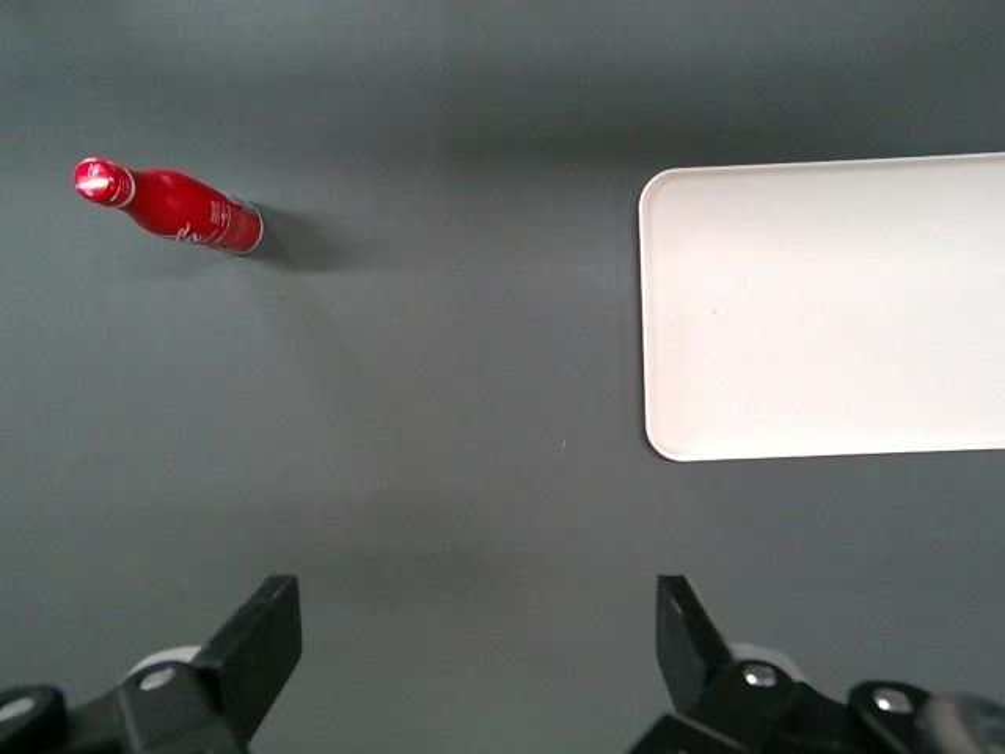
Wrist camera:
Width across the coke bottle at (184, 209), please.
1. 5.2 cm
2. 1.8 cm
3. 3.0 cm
1.
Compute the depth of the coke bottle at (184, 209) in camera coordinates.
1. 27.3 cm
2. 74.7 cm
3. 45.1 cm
3.
